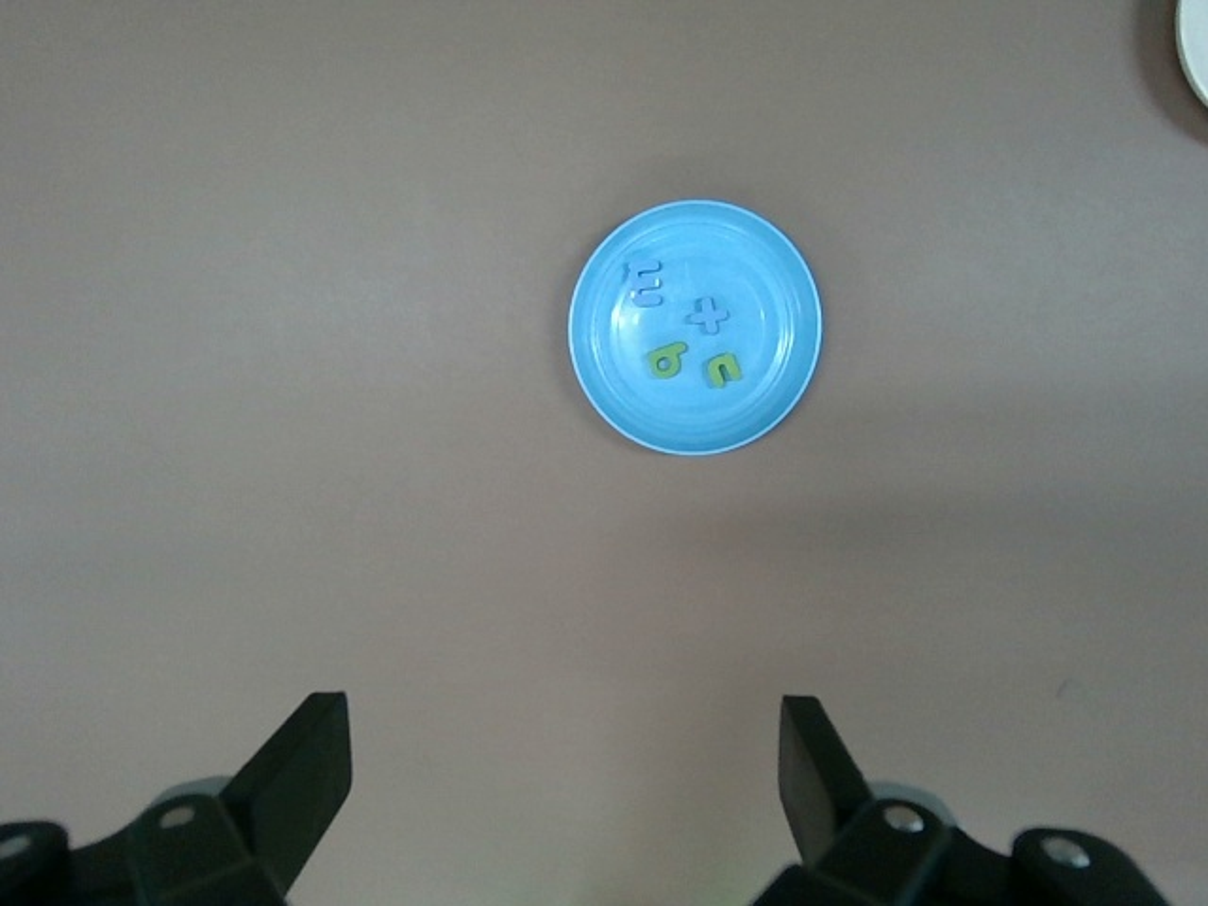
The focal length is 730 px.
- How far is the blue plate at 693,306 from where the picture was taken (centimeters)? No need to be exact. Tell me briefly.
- Looking through the camera, the blue plate at 693,306 is about 59 centimeters away.
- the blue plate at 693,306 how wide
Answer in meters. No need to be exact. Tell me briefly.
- To fit around the blue plate at 693,306, the fingers should spread 0.20 meters.
